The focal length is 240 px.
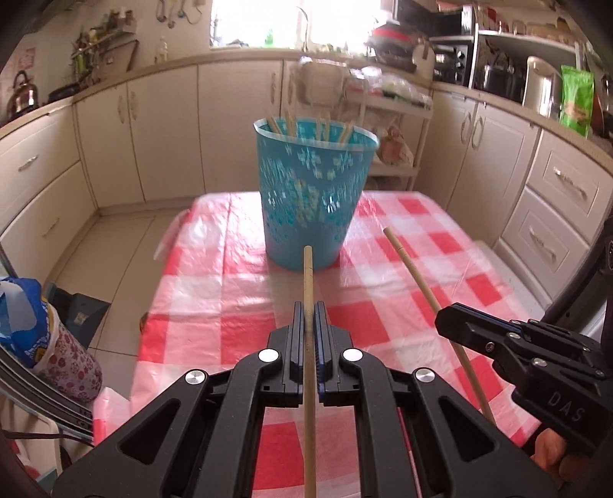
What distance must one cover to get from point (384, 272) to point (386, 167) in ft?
2.440

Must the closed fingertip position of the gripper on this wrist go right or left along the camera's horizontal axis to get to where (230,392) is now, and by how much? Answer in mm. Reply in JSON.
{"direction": "left", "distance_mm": 22}

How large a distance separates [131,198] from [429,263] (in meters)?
1.386

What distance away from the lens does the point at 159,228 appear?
1.015m

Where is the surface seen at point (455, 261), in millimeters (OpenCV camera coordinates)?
(240, 21, 321)

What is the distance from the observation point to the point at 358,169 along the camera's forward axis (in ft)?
0.670

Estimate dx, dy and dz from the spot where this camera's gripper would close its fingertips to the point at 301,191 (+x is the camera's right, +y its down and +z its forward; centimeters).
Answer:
(-0.3, -8.7, 7.9)

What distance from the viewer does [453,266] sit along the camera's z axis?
0.313m

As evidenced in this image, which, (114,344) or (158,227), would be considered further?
(158,227)

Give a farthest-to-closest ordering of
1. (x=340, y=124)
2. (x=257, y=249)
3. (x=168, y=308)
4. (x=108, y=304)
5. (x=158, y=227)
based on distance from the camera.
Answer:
(x=158, y=227), (x=108, y=304), (x=257, y=249), (x=340, y=124), (x=168, y=308)

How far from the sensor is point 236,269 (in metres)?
0.276

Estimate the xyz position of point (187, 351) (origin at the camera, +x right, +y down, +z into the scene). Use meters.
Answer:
(-0.109, 0.095, 0.184)

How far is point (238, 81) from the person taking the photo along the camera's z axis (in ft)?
2.602

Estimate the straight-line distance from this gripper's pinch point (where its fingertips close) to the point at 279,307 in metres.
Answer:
0.117

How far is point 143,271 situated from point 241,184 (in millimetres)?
635

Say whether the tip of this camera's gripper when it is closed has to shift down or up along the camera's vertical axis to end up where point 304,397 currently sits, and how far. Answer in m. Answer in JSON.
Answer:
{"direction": "down", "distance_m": 0.039}

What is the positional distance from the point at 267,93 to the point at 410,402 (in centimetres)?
109.3

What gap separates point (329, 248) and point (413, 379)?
212 millimetres

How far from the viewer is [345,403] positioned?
0.219 feet

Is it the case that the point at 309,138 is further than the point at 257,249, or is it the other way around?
the point at 257,249

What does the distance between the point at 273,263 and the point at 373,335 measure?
0.147 m

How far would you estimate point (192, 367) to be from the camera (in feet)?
0.566

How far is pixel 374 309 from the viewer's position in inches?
9.83

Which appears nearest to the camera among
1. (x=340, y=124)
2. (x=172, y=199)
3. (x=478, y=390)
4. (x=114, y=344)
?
(x=478, y=390)

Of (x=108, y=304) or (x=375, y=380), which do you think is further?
(x=108, y=304)

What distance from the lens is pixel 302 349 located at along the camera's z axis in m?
0.085

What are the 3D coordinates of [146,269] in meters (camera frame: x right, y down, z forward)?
(-0.649, 0.086, 0.805)
